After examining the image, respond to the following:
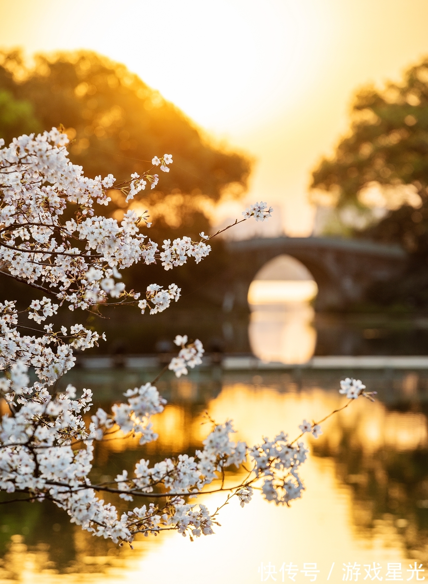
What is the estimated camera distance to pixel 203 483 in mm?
4348

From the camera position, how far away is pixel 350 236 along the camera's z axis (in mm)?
79062

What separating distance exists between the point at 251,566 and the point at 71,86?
3675 centimetres

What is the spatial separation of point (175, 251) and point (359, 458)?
979 centimetres

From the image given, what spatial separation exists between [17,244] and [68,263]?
0.58 metres

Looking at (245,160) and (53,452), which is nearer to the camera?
(53,452)

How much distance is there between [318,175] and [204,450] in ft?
178

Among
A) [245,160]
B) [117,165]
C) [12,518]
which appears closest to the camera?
[12,518]

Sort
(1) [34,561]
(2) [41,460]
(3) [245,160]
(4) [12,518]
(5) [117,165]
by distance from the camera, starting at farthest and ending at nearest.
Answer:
(3) [245,160], (5) [117,165], (4) [12,518], (1) [34,561], (2) [41,460]

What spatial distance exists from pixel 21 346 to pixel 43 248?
0.65 meters

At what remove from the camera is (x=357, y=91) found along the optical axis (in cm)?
5738

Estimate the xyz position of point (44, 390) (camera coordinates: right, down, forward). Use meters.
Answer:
(-1.05, 0.61, 5.12)

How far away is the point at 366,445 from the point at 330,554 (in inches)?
214

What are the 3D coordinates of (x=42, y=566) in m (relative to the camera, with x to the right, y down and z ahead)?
(-1.86, 2.97, 8.99)

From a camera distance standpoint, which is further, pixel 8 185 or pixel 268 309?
pixel 268 309

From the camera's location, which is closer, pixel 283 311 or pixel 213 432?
pixel 213 432

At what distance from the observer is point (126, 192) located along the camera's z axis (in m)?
5.04

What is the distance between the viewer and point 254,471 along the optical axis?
4.22 m

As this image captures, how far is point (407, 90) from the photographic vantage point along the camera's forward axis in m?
56.2

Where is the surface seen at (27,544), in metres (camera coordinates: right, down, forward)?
(-2.18, 2.96, 9.73)

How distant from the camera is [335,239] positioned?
60.6m

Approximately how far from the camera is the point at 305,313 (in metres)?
66.9

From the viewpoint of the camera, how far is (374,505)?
11422 mm
